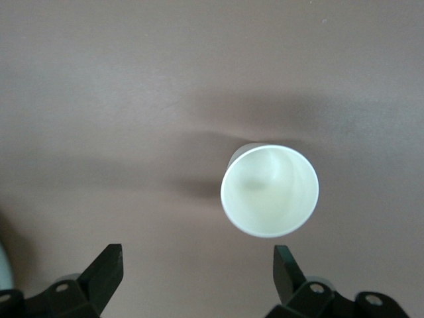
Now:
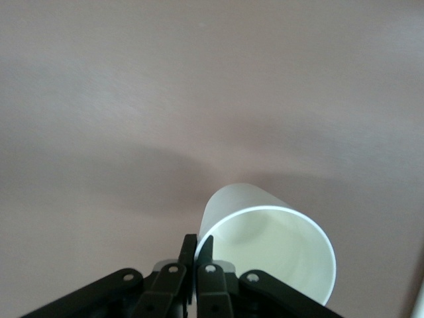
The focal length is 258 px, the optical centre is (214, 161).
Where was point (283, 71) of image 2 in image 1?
[406, 60]
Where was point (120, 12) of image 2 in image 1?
[241, 15]
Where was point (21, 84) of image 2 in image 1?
[145, 97]
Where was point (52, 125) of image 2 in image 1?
[175, 135]
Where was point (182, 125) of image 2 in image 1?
[304, 124]
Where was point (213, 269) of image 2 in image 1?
on the gripper
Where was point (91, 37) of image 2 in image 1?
[212, 44]
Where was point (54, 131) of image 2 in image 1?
[178, 140]
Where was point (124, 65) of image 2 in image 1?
[246, 69]
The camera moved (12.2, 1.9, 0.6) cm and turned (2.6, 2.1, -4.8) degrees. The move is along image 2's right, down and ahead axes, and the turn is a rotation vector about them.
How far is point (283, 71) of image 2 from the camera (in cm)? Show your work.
In image 1: (406, 60)
Lens distortion: small
With the camera's turn undone = (406, 60) rotated by (-2.6, -2.1, 4.8) degrees = (396, 91)
Shift in x = 396 - 283 = 113 px
Pixels from centre = 396 - 214 = 182 px
Depth = (focal length * move right - pixels from centre * move ahead) / shift = (258 * 12.2 - 182 * 0.6) / 113 = (3147.6 - 109.2) / 113 = 3038.4 / 113 = 26.9 cm
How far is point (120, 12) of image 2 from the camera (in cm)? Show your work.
In image 1: (241, 15)
Lens distortion: small
With the camera's turn undone = (241, 15) rotated by (-2.6, -2.1, 4.8) degrees = (242, 33)
Shift in x = 242 - 120 = 122 px
Pixels from centre = 242 - 214 = 28 px
Depth = (focal length * move right - pixels from centre * move ahead) / shift = (258 * 12.2 - 28 * 0.6) / 122 = (3147.6 - 16.8) / 122 = 3130.8 / 122 = 25.7 cm
